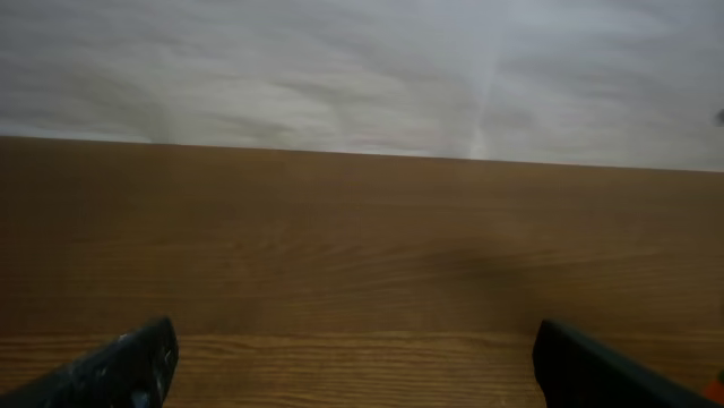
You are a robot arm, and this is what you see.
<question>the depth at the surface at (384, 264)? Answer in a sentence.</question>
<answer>The distance between the lens and the surface at (384, 264) is 39.6 cm.</answer>
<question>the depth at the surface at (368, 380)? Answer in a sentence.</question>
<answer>The distance between the lens and the surface at (368, 380) is 27.9 cm.</answer>
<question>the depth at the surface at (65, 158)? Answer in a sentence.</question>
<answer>The distance between the lens and the surface at (65, 158) is 54.2 cm.</answer>
